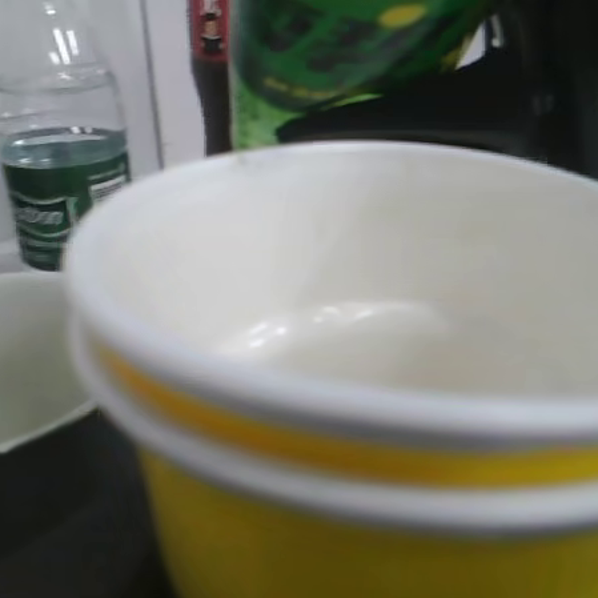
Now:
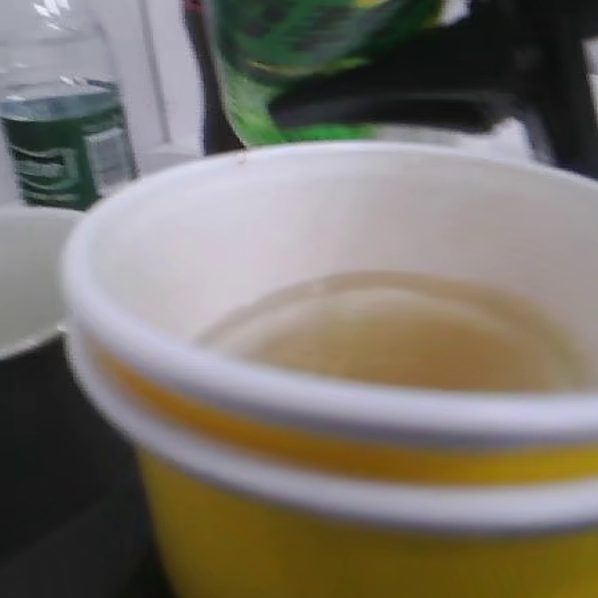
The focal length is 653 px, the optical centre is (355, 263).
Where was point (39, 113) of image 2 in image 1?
[43, 160]
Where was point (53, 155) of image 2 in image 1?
[56, 202]
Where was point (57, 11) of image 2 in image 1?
[70, 60]
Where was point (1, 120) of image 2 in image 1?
[4, 167]
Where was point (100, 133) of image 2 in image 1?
[104, 182]
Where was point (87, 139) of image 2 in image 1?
[91, 188]
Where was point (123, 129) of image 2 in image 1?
[126, 177]
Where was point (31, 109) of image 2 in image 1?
[35, 156]
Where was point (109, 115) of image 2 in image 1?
[114, 163]
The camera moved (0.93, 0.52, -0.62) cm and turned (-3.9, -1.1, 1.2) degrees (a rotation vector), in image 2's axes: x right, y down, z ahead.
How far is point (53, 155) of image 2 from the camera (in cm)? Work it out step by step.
Match in image 1: (56, 202)
Lens distortion: small
Without the rotation = (56, 202) rotated by (3.9, 1.1, -1.2) degrees = (67, 164)
Disparity in x = 67 - 53 = 14 px
Pixels from centre = 67 - 355 = -288 px
Depth = (focal length · move right - pixels from centre · move ahead) / disparity = (653 · 0.93 - (-288) · (-0.62)) / 14 = (607.29 - 178.56) / 14 = 428.73 / 14 = 30.6 cm
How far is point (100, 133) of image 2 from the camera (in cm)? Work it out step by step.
Match in image 1: (104, 182)
Lens distortion: small
Without the rotation = (104, 182) rotated by (3.9, 1.1, -1.2) degrees = (114, 142)
Disparity in x = 114 - 100 = 14 px
Pixels from centre = 114 - 355 = -241 px
Depth = (focal length · move right - pixels from centre · move ahead) / disparity = (653 · 0.93 - (-241) · (-0.62)) / 14 = (607.29 - 149.42) / 14 = 457.87 / 14 = 32.7 cm
